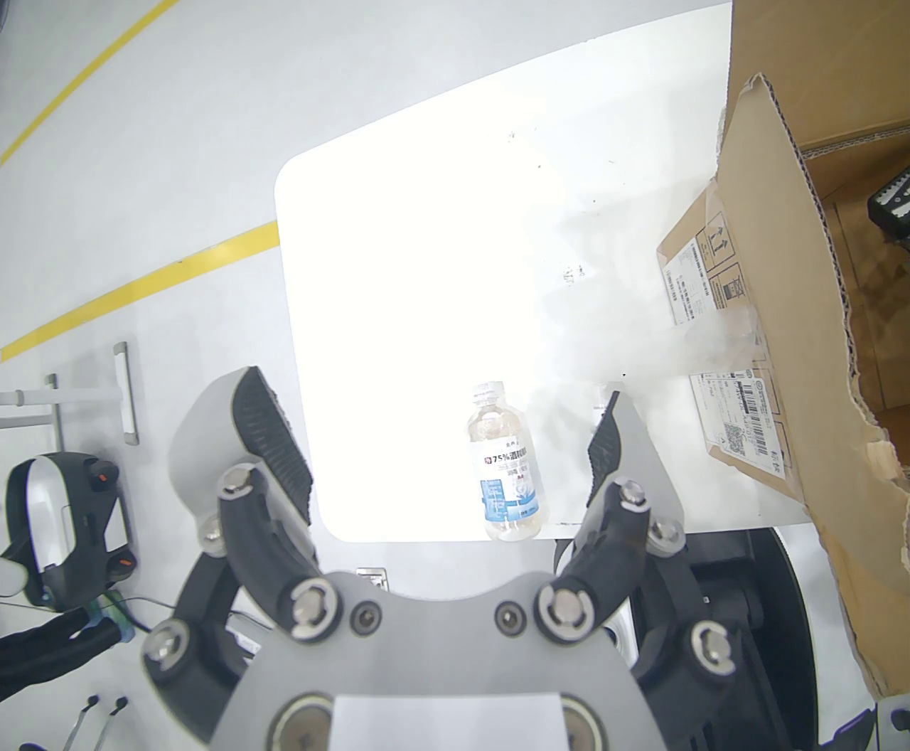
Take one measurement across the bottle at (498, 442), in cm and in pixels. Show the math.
True span ≈ 17.9 cm
Opposite edges: (485, 382), (521, 540)
Span in pixels = √((521 − 485)² + (540 − 382)²) = 162 px
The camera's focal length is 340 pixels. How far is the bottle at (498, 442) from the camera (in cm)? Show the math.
Distance from the camera = focal length × true span / span in pixels = 340 × 17.9 / 162 = 37.6 cm
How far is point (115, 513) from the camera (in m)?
1.507
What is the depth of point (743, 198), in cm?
18.3
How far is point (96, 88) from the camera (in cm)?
168.2
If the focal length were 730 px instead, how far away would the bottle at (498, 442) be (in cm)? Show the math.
Distance from the camera = focal length × true span / span in pixels = 730 × 17.9 / 162 = 80.7 cm
